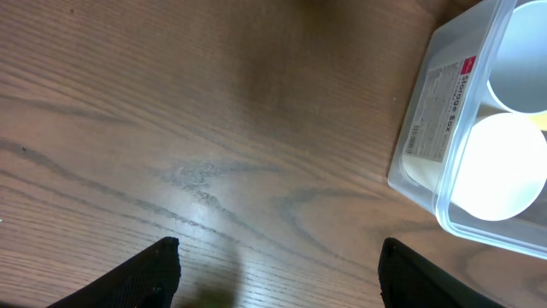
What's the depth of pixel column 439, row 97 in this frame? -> 226 mm
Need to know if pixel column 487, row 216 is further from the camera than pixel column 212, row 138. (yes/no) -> no
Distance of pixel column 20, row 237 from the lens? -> 251 mm
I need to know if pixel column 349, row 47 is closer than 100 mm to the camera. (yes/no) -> no
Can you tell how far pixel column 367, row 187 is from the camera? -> 282 mm
